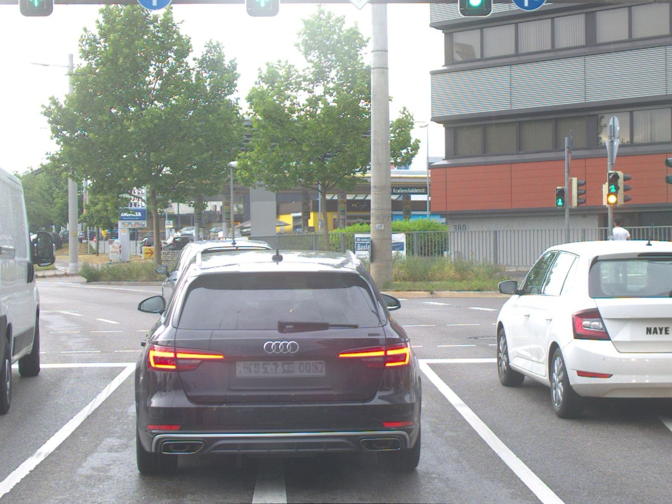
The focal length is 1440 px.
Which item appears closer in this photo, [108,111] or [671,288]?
[671,288]

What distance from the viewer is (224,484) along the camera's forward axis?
8128 millimetres

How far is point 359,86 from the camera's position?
45.5 metres

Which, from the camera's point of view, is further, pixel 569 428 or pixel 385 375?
pixel 569 428

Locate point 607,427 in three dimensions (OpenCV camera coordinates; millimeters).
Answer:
(2109, 1353, 11185)

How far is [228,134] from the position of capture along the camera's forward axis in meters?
52.0

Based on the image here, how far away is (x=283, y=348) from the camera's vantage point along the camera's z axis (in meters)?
8.08

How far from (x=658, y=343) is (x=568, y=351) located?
2.29 ft

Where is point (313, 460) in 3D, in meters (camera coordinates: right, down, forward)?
(-0.12, 1.15, 8.03)

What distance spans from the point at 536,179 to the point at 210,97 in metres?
13.7

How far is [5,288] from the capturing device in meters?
11.4

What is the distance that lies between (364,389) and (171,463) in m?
1.16

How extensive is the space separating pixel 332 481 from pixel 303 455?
0.72m

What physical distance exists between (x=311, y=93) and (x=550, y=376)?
116ft

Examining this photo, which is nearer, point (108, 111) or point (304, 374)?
point (304, 374)

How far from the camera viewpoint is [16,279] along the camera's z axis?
11.9m

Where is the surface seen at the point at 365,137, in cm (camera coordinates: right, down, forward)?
(94, -357, 4524)

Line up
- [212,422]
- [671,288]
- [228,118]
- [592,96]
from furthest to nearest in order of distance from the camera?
[592,96]
[228,118]
[671,288]
[212,422]

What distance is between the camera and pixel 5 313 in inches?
451

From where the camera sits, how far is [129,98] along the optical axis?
54.8 meters

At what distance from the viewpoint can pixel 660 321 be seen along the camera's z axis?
11.1m

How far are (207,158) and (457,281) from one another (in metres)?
17.3

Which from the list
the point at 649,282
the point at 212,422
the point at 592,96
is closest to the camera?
the point at 212,422
